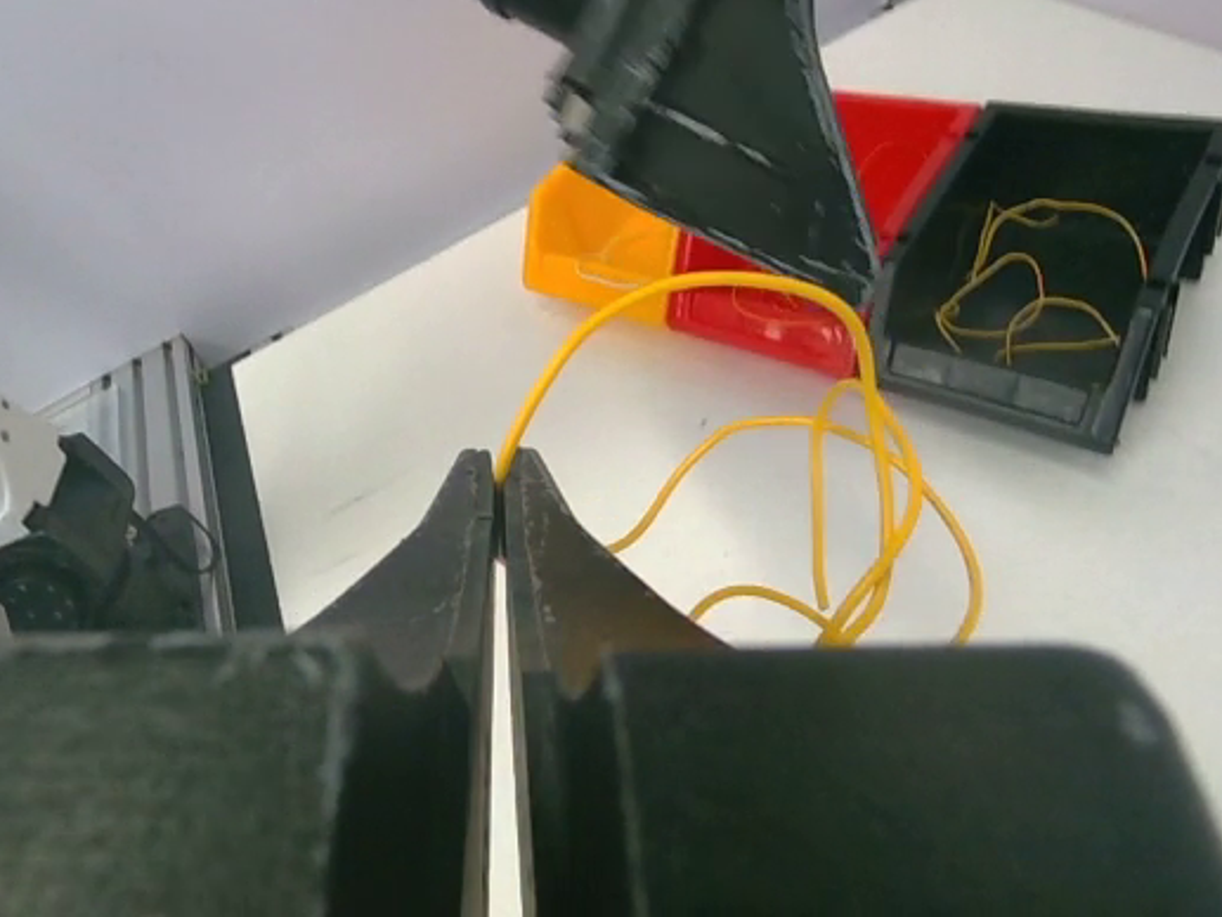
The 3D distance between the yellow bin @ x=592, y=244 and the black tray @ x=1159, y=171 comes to 33.6 centimetres.
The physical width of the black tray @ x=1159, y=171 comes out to 12.2 centimetres.
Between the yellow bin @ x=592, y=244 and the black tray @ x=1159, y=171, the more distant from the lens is the yellow bin.
